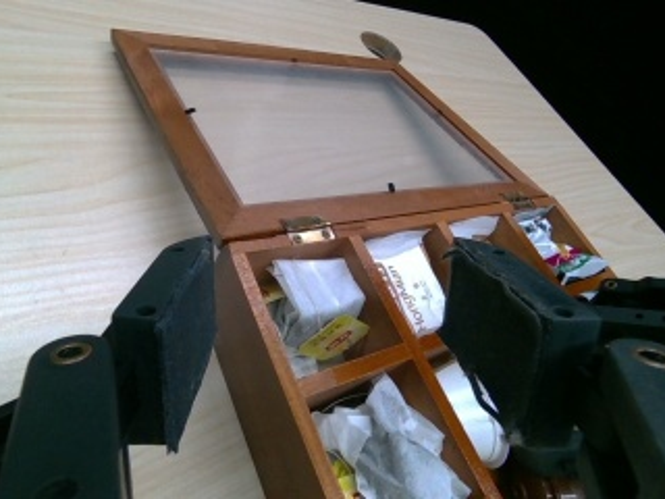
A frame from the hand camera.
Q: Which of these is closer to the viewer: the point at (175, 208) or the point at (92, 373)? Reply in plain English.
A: The point at (92, 373) is nearer the lens.
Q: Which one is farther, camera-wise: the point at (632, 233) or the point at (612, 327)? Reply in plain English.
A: Looks like the point at (632, 233).
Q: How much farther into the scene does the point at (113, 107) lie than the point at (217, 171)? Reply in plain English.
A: The point at (113, 107) sits 4.5 cm further back.
